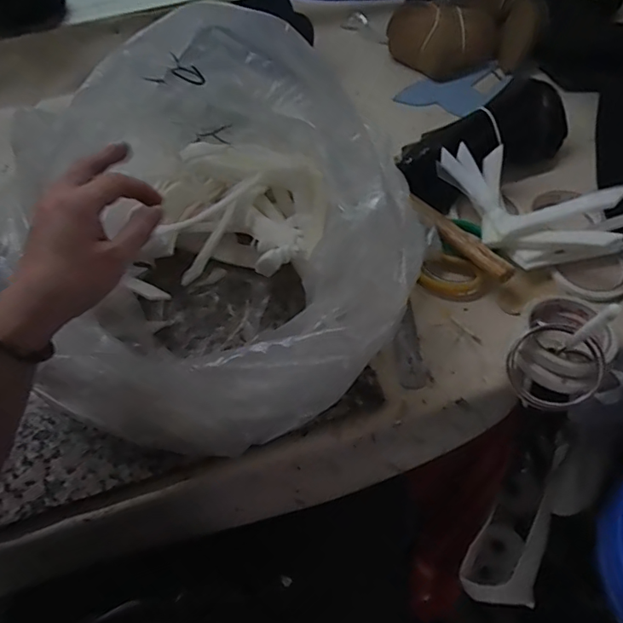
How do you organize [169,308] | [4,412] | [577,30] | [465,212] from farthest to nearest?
[577,30]
[465,212]
[169,308]
[4,412]

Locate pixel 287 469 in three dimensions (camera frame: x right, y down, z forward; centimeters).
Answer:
(-2.3, 15.4, 48.7)

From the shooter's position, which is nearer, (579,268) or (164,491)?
(164,491)

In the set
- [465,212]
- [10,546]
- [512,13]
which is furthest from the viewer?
[512,13]

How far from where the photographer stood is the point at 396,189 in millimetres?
468

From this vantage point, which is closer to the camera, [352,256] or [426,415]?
[352,256]

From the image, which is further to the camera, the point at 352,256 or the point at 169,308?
the point at 169,308

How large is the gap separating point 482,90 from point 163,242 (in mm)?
552

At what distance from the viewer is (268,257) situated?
1.493ft

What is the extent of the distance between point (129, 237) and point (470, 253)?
0.370m

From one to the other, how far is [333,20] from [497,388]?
657 mm

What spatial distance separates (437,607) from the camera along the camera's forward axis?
70.2 cm

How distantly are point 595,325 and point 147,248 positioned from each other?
430mm

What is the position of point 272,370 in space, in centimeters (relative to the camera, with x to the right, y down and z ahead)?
(-3.2, 4.8, 40.6)

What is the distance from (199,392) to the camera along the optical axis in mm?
406

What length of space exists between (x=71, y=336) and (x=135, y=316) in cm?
9.2

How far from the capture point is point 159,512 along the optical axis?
479mm

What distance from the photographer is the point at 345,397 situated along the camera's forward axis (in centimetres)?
48.8

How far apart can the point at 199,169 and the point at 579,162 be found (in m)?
0.503

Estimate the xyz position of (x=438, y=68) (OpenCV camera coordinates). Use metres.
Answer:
(0.188, -0.359, 0.736)

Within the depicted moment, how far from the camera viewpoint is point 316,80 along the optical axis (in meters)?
0.383

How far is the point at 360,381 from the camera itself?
498 mm

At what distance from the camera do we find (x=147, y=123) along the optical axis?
482 mm
